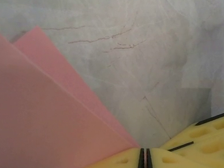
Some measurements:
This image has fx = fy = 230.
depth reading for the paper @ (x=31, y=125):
64 mm
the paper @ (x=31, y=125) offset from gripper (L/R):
left by 33 mm
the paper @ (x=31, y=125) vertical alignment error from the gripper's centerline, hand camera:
up by 31 mm
